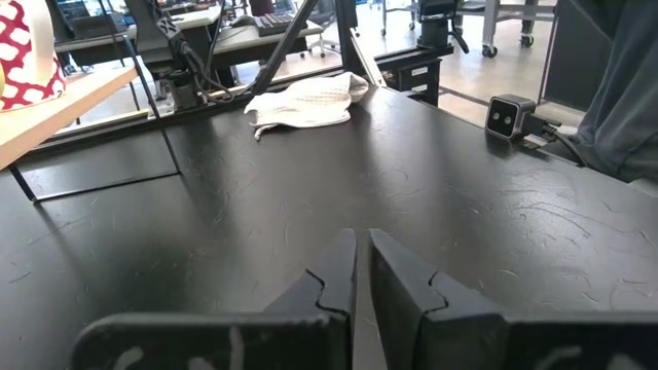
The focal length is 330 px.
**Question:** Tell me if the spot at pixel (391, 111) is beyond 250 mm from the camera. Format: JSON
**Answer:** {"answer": true}

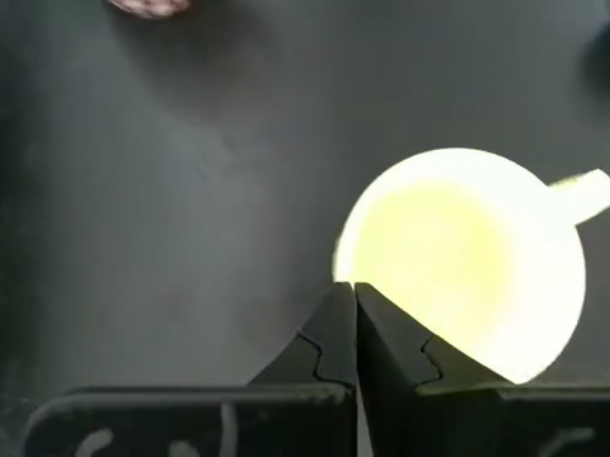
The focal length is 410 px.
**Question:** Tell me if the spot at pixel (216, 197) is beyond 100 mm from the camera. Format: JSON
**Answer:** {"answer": true}

